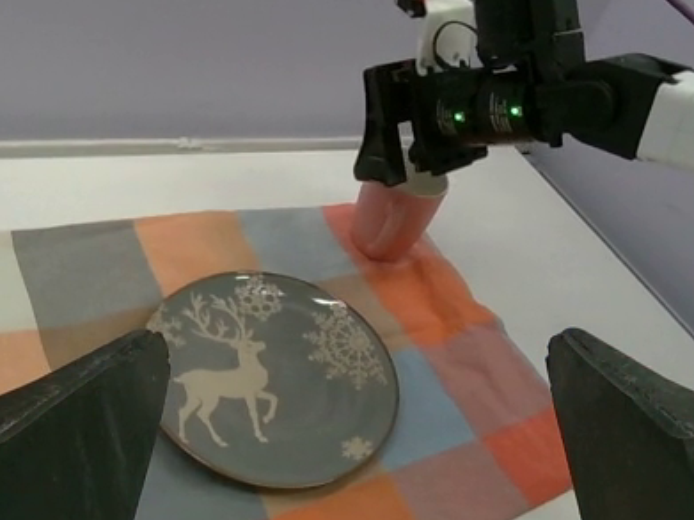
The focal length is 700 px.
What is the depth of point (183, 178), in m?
0.718
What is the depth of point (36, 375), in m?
0.496
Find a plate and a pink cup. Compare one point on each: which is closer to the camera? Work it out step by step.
Plate: at (283, 394), depth ≈ 56.0 cm
Pink cup: at (393, 217), depth ≈ 68.1 cm
Depths: 56.0 < 68.1
Answer: plate
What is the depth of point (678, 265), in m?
0.916
